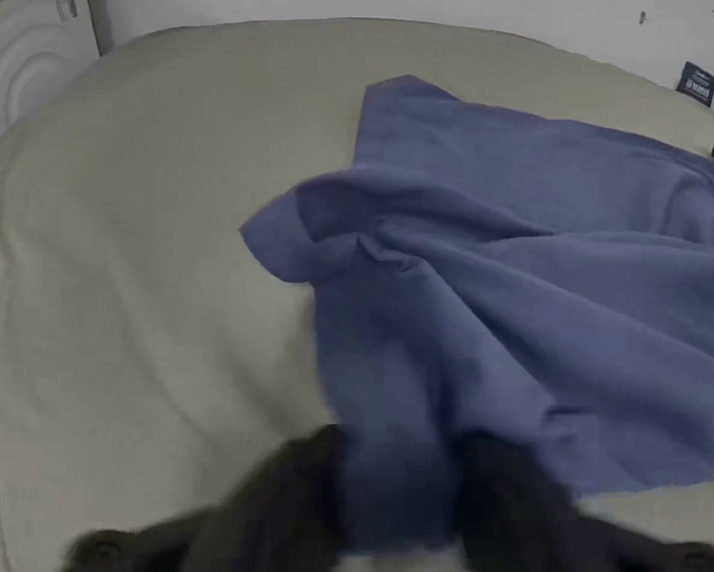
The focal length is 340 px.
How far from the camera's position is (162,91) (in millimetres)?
336

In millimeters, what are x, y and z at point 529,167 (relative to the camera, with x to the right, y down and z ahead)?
(133, -94, 234)

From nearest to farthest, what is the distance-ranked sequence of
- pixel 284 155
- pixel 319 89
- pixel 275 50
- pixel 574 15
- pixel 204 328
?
pixel 204 328 < pixel 284 155 < pixel 319 89 < pixel 275 50 < pixel 574 15

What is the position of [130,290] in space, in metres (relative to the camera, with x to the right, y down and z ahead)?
(-0.122, 0.002, 0.159)

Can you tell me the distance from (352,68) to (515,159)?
225mm

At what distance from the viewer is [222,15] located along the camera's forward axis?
2.359 feet

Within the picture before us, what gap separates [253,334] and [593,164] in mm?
295

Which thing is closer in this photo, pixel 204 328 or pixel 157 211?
pixel 204 328

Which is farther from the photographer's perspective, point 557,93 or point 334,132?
point 557,93

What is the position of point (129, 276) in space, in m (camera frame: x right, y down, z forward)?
(-0.127, -0.006, 0.165)

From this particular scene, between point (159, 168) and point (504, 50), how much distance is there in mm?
601

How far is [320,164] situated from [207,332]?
0.126 meters

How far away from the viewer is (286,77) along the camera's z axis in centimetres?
32.4

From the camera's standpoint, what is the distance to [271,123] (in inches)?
9.89

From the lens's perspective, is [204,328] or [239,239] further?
[239,239]

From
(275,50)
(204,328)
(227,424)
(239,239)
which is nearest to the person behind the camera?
(227,424)

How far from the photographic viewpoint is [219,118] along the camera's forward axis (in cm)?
26.6

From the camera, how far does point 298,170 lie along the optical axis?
209mm

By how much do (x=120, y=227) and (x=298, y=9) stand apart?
86.1 cm

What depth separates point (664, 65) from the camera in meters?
0.591

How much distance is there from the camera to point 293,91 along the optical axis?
11.56 inches

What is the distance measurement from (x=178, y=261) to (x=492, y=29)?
3.069 ft

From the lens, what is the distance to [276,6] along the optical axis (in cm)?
70.2
